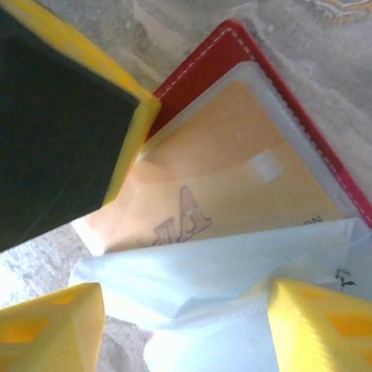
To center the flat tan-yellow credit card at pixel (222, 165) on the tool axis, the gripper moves 1.3cm right and 2.7cm up.
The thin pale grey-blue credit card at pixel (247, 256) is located 2.7cm from the end effector's fingertips.
